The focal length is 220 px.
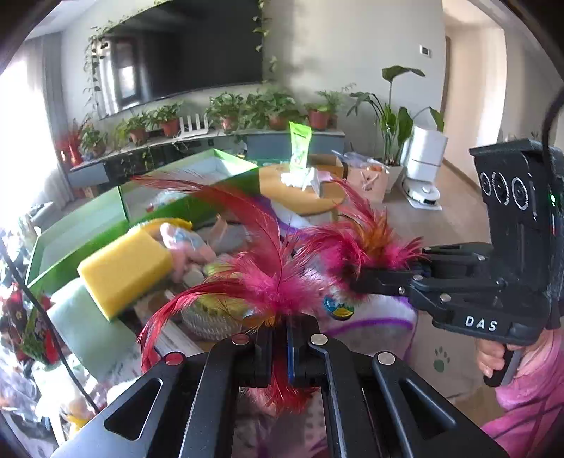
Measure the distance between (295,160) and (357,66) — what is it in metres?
1.172

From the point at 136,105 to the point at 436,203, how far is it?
8.867 ft

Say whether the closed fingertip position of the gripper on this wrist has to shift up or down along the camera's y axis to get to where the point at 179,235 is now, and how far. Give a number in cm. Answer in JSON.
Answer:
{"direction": "up", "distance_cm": 4.0}

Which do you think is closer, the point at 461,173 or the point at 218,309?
the point at 218,309

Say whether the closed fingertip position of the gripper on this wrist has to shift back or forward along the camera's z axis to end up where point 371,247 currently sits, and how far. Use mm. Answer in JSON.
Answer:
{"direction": "forward", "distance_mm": 22}

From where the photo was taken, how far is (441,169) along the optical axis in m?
2.120

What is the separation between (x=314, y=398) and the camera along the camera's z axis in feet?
0.600

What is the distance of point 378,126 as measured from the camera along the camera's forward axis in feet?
4.595

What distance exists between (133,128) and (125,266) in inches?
70.97

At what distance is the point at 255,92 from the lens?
1346 millimetres

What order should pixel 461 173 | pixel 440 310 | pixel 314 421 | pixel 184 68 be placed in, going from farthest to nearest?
1. pixel 461 173
2. pixel 184 68
3. pixel 314 421
4. pixel 440 310

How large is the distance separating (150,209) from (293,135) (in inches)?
25.48

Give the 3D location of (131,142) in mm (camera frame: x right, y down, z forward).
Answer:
(-1335, -877, 1461)

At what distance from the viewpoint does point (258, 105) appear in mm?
1233

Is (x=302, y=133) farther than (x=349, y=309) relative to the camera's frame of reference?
Yes

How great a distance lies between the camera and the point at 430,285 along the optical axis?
0.358ft

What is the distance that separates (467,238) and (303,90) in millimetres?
1653

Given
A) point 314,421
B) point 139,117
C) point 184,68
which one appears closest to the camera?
point 314,421

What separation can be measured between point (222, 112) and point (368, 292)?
5.034 ft

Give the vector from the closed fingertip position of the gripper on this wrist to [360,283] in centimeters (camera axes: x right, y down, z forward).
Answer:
(5.8, -0.3, 1.9)

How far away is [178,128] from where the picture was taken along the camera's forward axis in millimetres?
1422

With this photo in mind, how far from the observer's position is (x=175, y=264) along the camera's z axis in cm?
23.3

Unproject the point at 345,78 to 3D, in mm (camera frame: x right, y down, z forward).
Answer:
(489, -1214, 1241)

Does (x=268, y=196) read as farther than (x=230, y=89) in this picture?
No

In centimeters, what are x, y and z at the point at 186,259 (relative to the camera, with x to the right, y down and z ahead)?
(-11.4, 2.3, 24.6)

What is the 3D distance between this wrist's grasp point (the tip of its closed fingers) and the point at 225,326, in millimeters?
106

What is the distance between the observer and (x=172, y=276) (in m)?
0.232
